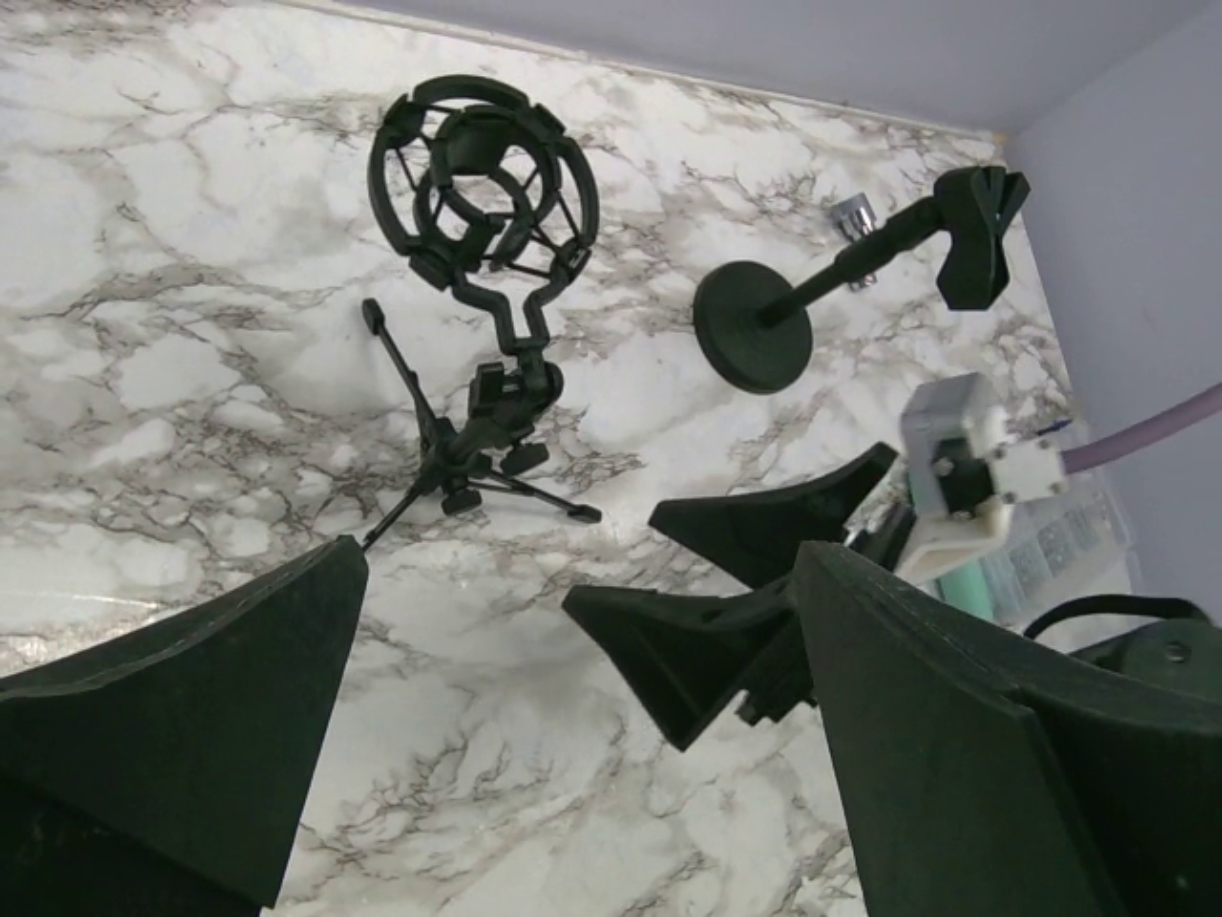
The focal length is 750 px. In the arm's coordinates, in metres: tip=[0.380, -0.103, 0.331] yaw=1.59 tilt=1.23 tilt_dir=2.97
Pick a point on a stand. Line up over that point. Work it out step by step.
Stand: pixel (447, 476)
Going straight down, the gripper lands at: (344, 651)
Error right in the image: about 0.037 m
Error up in the image: about 0.091 m
Image right, in the arm's axes = (cos(yaw), sin(yaw)) = (cos(1.59), sin(1.59)) = (-0.019, 1.000)
Image up, in the arm's axes = (-sin(yaw), cos(yaw)) = (-1.000, -0.019)
Move = error right * image right + error up * image up = 0.037 * (-0.019, 1.000) + 0.091 * (-1.000, -0.019) = (-0.092, 0.035) m
Goal = tip + move = (0.380, -0.103) + (-0.092, 0.035) = (0.288, -0.068) m
Length of the move = sqrt((-0.092)^2 + 0.035^2) = 0.098 m
Lined up to begin with (within 0.02 m)? 0.098 >= 0.02, so no
